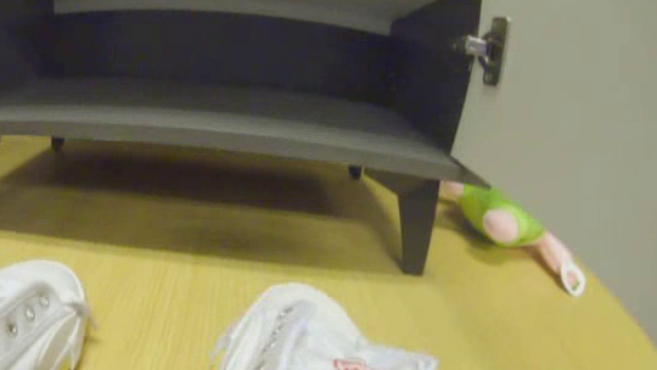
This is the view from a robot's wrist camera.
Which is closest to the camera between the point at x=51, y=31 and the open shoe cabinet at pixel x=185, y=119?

open shoe cabinet at pixel x=185, y=119

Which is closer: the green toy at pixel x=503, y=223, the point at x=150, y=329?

point at x=150, y=329

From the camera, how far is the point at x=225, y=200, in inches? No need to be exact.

16

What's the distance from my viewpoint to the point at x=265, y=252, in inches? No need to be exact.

13

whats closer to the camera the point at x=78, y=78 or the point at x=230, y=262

point at x=230, y=262

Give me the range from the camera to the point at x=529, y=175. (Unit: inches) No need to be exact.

9

